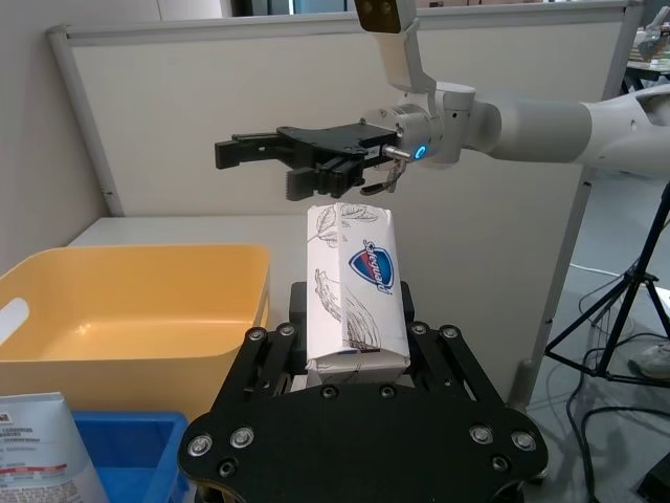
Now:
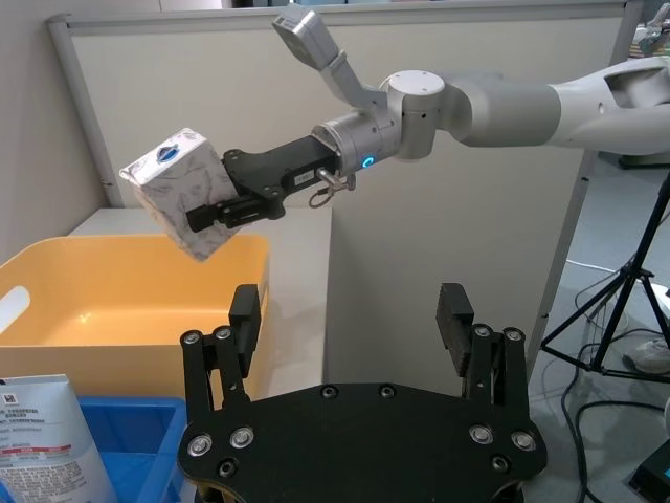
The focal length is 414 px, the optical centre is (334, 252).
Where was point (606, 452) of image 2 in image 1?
[612, 459]
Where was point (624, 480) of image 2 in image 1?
[632, 488]
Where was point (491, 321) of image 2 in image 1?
[494, 327]
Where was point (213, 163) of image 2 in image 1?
moved
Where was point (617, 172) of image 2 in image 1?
[619, 176]
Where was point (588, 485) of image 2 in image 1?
[596, 494]
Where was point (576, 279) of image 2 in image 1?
[579, 283]
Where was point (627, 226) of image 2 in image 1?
[630, 230]
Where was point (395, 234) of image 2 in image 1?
[396, 240]
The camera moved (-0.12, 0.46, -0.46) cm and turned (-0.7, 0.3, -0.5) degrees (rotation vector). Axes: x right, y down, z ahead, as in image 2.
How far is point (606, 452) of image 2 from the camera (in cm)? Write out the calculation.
Match in image 1: (612, 459)
Lens distortion: small
With the camera's turn undone = (612, 459) rotated by (0.7, -0.3, 0.5) degrees = (605, 454)
Disparity in y = 454 - 452 = 2 px, too small to triangulate
Depth: about 111.2 cm
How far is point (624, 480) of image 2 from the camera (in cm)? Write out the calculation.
Match in image 1: (632, 488)
Lens distortion: small
With the camera's turn undone = (632, 488) rotated by (0.7, -0.3, 0.5) degrees = (625, 483)
Disparity in y = 483 - 480 = 3 px, too small to triangulate
Depth: about 105.0 cm
